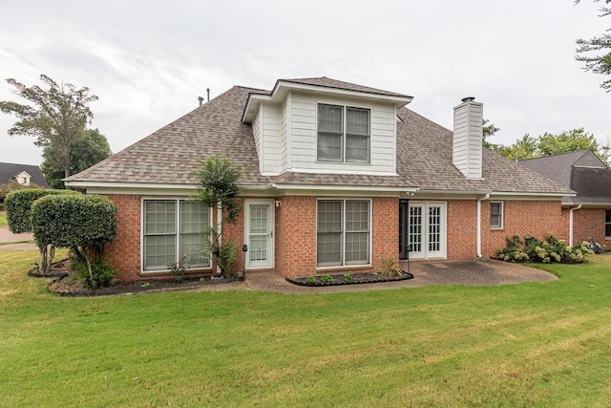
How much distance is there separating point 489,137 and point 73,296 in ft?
123

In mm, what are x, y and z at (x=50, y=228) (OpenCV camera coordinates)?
(-5497, 534, 6141)

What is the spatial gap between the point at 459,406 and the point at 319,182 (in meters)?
5.62

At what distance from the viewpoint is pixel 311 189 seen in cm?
766

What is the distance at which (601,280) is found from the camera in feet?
26.8

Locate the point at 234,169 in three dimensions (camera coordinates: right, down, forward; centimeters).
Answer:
(-198, -96, 796)

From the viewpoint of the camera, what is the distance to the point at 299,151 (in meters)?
8.06

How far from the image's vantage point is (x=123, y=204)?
747 centimetres

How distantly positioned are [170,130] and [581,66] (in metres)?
16.0

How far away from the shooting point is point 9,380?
3.32 m

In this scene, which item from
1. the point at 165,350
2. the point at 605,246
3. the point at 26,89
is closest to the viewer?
the point at 165,350

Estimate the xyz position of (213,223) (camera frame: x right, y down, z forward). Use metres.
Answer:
(-2.67, 0.55, 8.26)

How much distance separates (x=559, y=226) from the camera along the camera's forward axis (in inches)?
481

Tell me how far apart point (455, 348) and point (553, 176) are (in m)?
16.8

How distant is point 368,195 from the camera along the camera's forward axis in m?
8.42

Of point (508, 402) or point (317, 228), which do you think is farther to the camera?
point (317, 228)

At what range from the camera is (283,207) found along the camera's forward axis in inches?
317

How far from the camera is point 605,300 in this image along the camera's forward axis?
644 centimetres

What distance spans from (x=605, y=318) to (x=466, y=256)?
18.4 feet

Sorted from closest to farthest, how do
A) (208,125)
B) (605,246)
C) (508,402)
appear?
(508,402), (208,125), (605,246)

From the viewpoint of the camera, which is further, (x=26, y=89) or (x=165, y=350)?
(x=26, y=89)

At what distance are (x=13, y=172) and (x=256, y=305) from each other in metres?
63.1

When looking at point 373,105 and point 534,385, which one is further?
point 373,105
